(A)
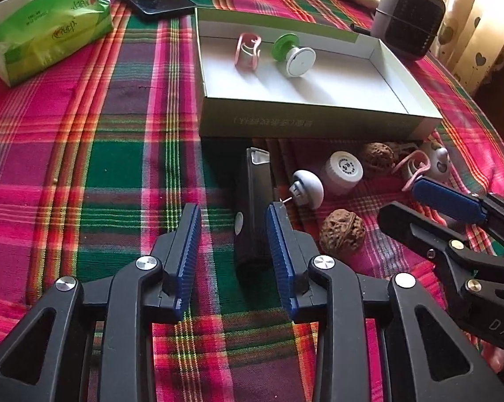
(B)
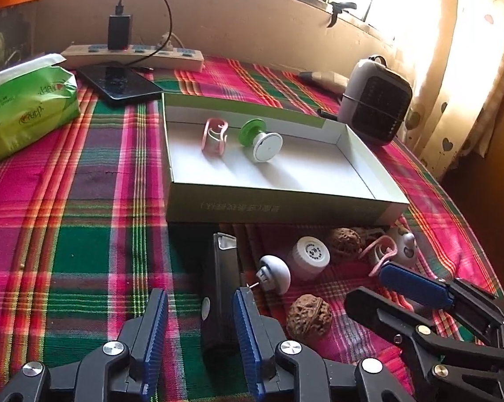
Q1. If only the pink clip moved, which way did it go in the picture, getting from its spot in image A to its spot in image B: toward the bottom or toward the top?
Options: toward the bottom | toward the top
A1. toward the bottom

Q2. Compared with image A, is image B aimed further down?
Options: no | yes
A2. no

